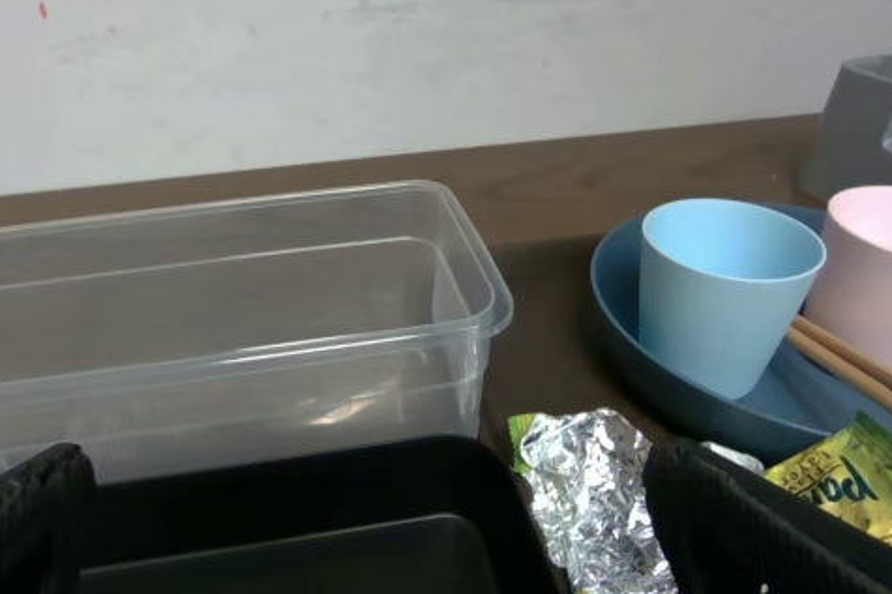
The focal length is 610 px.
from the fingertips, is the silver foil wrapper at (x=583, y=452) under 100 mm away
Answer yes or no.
no
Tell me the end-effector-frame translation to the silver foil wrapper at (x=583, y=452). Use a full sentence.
The hand-frame displacement from the fingertips to the silver foil wrapper at (x=583, y=452) is 94 mm right, 118 mm down and 128 mm forward.
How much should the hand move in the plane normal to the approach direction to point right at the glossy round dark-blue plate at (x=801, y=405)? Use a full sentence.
The sideways and vertical offset from the gripper's axis to the glossy round dark-blue plate at (x=801, y=405) is 218 mm right and 127 mm down.
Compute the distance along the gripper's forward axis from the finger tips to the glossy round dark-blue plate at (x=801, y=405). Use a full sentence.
Measured along the approach axis, the fingertips are short of the glossy round dark-blue plate at (x=801, y=405) by 168 mm.
